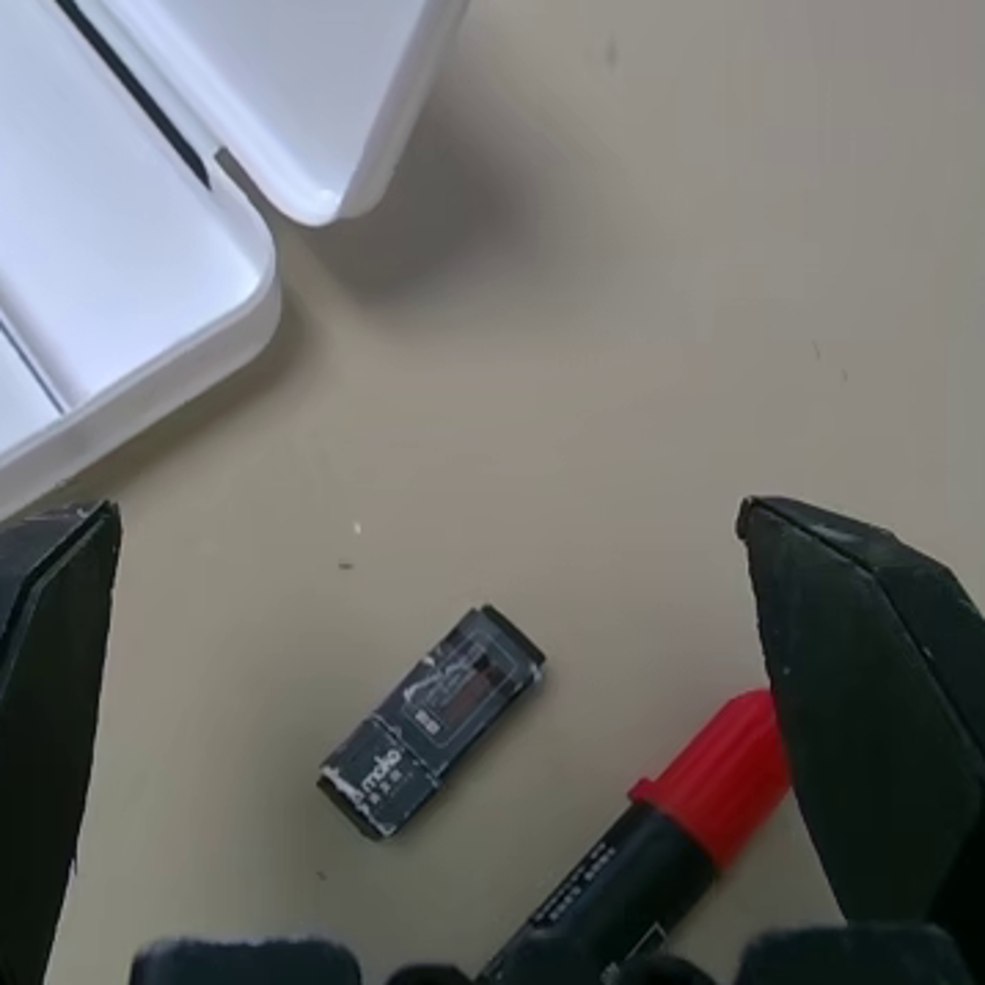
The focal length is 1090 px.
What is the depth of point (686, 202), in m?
0.234
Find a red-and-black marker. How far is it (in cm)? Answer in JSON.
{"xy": [689, 821], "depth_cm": 18.5}
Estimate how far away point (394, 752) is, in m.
0.190
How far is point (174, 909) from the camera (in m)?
0.186
